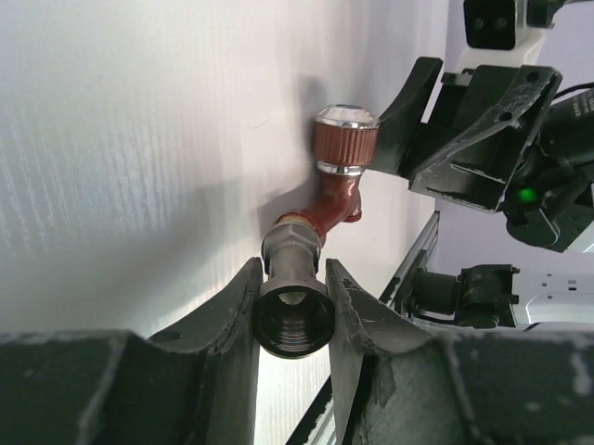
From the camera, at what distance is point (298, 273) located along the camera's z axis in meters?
0.120

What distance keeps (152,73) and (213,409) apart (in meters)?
0.104

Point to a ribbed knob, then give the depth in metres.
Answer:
[345,139], 0.209 metres

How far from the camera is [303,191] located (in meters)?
0.222

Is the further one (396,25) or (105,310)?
(396,25)

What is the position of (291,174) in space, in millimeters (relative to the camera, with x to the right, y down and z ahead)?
(-5, -28, 208)

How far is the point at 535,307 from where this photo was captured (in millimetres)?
463

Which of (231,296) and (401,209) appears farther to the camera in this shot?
(401,209)

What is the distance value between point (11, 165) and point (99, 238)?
3.0 centimetres

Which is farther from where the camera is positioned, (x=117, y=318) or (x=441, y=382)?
(x=117, y=318)

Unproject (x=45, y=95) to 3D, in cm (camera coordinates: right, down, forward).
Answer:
(-6.4, -3.2, 9.0)

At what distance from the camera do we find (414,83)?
0.292 meters

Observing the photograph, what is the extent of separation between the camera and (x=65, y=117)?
0.095 m

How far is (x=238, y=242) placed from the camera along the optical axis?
169mm

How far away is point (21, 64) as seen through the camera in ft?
0.280

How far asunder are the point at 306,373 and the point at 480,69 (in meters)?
0.261

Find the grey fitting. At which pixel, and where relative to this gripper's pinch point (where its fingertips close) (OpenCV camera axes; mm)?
[292, 264], offset (0, -4, -22)

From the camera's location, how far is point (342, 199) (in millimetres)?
229

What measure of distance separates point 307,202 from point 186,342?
16.7 centimetres
